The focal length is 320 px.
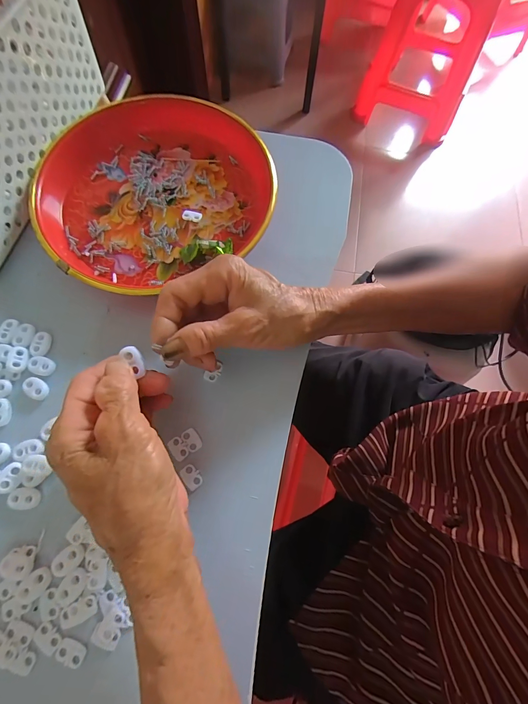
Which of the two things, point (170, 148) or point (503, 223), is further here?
point (503, 223)

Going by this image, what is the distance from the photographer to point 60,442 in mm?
170

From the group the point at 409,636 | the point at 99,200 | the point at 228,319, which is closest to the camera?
the point at 228,319

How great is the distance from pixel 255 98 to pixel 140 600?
5.396ft

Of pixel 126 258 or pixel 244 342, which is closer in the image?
pixel 244 342

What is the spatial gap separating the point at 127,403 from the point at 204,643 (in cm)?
12.9

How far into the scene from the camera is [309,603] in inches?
13.78

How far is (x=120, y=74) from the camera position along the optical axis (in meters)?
1.043

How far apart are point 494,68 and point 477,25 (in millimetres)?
827

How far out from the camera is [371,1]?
1.303m

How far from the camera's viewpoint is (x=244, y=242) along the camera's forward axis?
30.5cm

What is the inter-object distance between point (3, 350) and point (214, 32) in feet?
5.291

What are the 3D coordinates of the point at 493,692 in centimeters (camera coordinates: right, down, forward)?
(12.7, 18.9, 17.7)

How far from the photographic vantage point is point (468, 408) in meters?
0.365

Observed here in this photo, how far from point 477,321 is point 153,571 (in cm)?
31.6

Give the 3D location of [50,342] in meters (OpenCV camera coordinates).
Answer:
(-0.183, -0.008, 0.273)

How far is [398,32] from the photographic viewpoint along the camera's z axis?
1.115 m

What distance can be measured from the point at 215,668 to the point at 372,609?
0.223m

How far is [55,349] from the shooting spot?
0.273 meters

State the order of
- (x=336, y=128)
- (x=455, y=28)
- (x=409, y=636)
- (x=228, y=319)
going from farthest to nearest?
(x=455, y=28) > (x=336, y=128) > (x=409, y=636) > (x=228, y=319)

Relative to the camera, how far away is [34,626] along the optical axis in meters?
0.210

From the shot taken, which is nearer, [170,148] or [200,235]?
[200,235]

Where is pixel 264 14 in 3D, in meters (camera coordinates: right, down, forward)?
(0.003, -1.283, 1.215)
